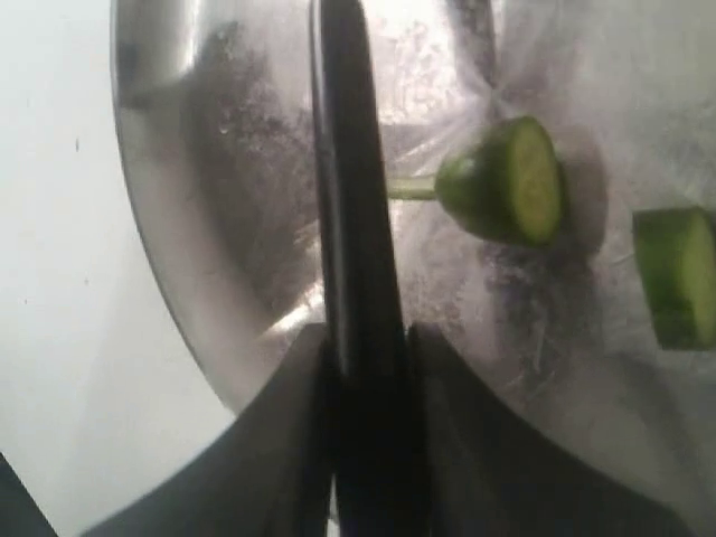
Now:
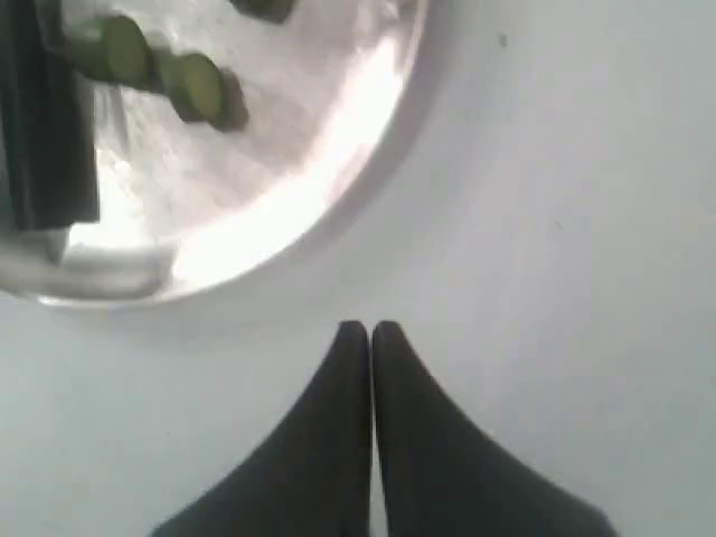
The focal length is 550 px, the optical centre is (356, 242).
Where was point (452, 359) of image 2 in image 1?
out of view
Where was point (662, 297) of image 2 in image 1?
out of view
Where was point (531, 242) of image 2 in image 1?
out of view
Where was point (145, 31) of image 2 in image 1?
[558, 132]
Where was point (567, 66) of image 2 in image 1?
out of view
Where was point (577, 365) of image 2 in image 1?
out of view
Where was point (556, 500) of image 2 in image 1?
on the gripper
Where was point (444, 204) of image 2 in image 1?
out of view
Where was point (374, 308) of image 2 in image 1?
out of view
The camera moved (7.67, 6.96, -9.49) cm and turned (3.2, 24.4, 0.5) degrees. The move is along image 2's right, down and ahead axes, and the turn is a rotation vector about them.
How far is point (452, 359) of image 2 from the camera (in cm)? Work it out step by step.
Same point in image 1: out of view, so can't triangulate
Depth ≈ 22.5 cm
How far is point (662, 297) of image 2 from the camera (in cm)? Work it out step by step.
Same point in image 1: out of view, so can't triangulate
Depth ≈ 21.4 cm
